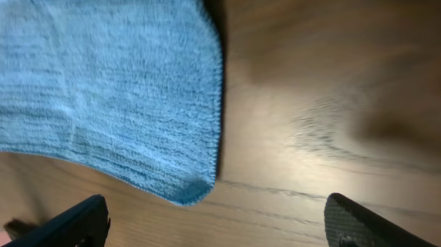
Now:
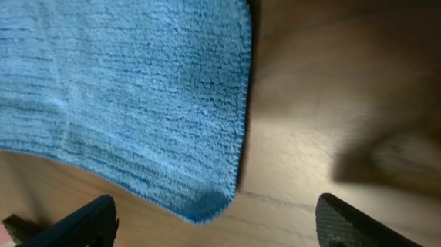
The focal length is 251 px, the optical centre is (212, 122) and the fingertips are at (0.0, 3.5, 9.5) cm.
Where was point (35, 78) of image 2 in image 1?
[44, 88]
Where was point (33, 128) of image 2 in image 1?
[42, 132]
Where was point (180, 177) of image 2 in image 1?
[172, 170]
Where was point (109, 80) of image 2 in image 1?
[110, 89]
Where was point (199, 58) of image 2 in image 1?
[183, 72]
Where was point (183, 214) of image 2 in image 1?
[174, 199]
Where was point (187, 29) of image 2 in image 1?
[174, 50]
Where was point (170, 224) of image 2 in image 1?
[164, 214]
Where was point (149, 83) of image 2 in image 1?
[145, 92]
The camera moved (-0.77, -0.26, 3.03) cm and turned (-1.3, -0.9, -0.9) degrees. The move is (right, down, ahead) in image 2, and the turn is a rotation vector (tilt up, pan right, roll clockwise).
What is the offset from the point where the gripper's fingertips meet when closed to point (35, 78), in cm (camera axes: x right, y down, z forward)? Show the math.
Same point in image 1: (44, 88)
Lens distortion: small, but the parallax is too slight for a reliable depth
Depth by eye ~ 20.1 cm
Right of the camera ~ -14.4 cm
Down from the camera ~ -3.6 cm
From the fingertips = (right, down, depth) - fingertips = (-14.4, -3.6, 20.1) - (0.0, 3.5, 9.5) = (-14.4, -7.1, 10.6) cm
Between the fingers? no
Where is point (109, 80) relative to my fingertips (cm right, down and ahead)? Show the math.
Same point in image 1: (110, 89)
Lens distortion: small
Without the rotation = (110, 89) rotated by (1.3, 0.9, 0.9) degrees = (115, 82)
Disparity in x = 115 - 109 = 6 px, too small to triangulate
Depth by eye ~ 15.6 cm
Right of the camera = (x - centre x) * depth / focal length = (109 - 212) * 15.6 / 251 = -6.4 cm
Down from the camera = (y - centre y) * depth / focal length = (80 - 122) * 15.6 / 251 = -2.6 cm
From the fingertips = (right, down, depth) - fingertips = (-6.4, -2.6, 15.6) - (0.0, 3.5, 9.5) = (-6.4, -6.1, 6.1) cm
Between the fingers? no
